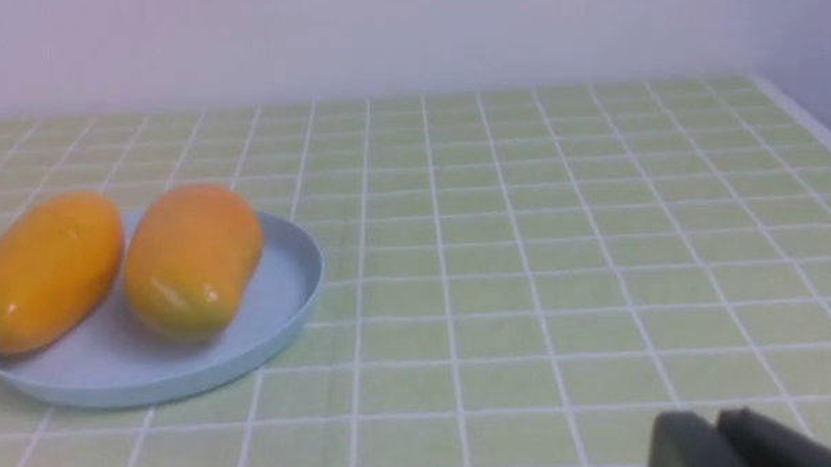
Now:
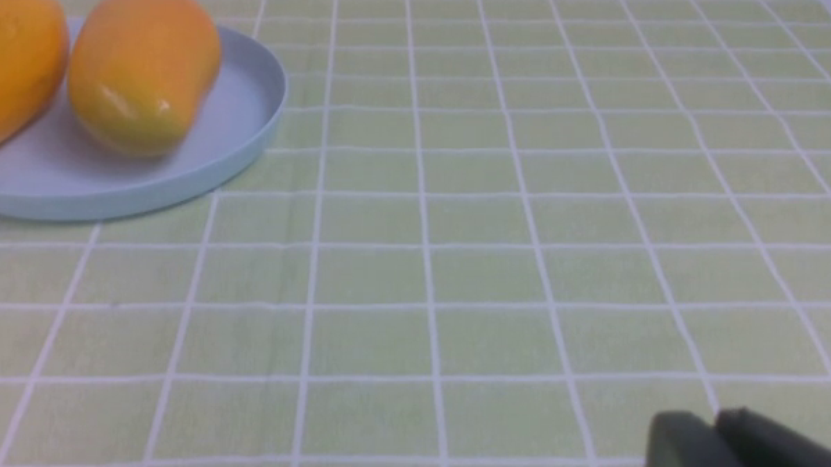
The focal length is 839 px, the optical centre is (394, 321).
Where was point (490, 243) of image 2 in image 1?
[522, 406]
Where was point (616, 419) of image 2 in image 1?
out of view
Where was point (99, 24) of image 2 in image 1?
[151, 224]
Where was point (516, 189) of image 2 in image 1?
[544, 350]
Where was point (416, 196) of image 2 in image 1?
[449, 363]
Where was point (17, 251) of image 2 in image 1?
[77, 439]
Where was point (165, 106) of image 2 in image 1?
[212, 295]
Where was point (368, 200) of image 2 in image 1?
[403, 368]
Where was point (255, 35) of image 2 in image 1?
[293, 215]
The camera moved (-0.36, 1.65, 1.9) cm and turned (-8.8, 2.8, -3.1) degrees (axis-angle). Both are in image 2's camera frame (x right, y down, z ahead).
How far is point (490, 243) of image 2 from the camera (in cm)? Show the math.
In image 1: (522, 406)
Lens distortion: small
Without the rotation = (522, 406) rotated by (8.8, -2.8, 3.1) degrees = (479, 282)
Parallax in y = 282 - 243 = 39 px
Pixels from centre = 282 - 321 = -39 px
Depth = (focal length * move down - pixels from centre * move ahead) / parallax = (839 * 1.65 - (-39) * 1.9) / 39 = (1384.35 - (-74.1)) / 39 = 1458.45 / 39 = 37.4 cm
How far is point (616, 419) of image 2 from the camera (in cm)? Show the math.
In image 1: out of view, so can't triangulate
Depth ~ 29.4 cm
